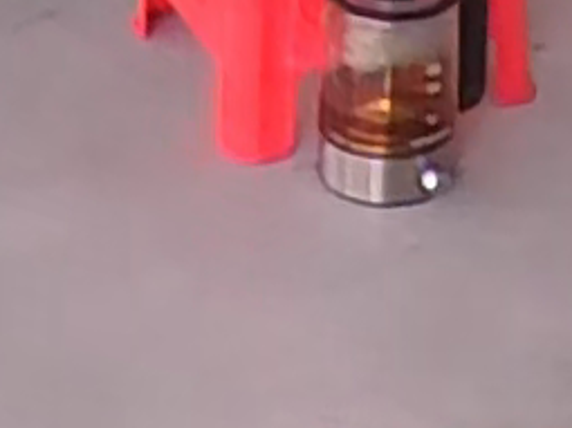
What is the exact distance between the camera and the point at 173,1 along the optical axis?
1.359 m

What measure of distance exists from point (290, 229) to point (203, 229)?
8.4 centimetres

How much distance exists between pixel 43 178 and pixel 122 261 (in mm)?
116

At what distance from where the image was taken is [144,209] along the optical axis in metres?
1.286

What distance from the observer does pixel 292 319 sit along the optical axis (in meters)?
1.188

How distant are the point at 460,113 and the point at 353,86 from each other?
0.420 feet

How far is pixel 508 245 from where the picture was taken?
1.202 meters

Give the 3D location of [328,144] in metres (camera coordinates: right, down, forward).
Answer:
(0.039, -0.063, 1.230)

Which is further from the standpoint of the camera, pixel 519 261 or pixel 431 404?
pixel 519 261

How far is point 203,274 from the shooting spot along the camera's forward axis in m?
1.238

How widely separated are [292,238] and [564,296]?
255 mm

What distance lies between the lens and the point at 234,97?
1.303m

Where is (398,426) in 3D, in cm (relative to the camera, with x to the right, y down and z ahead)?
(8.4, 16.1, 100.8)

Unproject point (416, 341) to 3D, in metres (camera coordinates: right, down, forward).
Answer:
(0.108, 0.107, 1.115)

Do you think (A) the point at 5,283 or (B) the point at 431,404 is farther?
(A) the point at 5,283

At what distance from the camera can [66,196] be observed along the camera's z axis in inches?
50.94

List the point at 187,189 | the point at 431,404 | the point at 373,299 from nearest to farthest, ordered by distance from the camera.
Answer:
the point at 431,404, the point at 373,299, the point at 187,189

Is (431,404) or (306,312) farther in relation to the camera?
(306,312)

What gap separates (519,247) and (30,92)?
49.2cm

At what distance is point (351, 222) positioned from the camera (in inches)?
48.74

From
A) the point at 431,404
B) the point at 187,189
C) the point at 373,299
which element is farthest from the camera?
the point at 187,189

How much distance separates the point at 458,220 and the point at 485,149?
119mm

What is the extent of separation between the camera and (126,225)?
4.199 ft
